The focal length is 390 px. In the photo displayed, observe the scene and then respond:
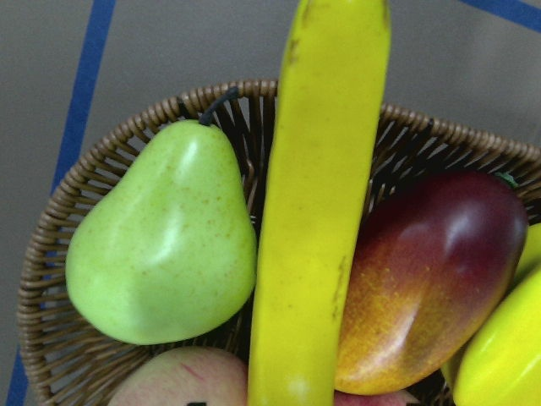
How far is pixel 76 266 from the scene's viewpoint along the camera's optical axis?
14.5 cm

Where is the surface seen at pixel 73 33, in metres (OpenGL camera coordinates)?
(-0.097, 0.083, -0.191)

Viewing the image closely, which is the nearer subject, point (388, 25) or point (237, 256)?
point (388, 25)

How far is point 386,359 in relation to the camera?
0.537ft

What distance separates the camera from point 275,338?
15.1cm

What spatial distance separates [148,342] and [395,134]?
13.4cm

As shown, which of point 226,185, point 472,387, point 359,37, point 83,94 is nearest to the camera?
point 359,37

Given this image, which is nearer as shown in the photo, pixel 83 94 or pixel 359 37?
pixel 359 37

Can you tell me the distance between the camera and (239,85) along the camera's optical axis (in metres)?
0.160

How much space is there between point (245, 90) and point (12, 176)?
138 mm

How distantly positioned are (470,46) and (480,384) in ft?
0.532

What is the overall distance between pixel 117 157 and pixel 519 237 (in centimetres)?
17.4

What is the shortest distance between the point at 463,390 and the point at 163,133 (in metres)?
0.174

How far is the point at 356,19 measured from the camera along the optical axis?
120mm

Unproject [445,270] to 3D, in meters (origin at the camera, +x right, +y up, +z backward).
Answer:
(0.070, -0.027, -0.156)

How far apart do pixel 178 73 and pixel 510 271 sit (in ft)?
0.583

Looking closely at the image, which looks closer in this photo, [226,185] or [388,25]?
[388,25]

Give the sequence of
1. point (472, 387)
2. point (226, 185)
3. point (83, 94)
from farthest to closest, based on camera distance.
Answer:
point (83, 94), point (472, 387), point (226, 185)

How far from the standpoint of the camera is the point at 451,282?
0.156 metres

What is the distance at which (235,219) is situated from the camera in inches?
5.99

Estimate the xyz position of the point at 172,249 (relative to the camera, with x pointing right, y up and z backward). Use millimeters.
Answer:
(-35, -17, -141)

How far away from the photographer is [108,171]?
174mm

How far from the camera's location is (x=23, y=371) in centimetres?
23.2
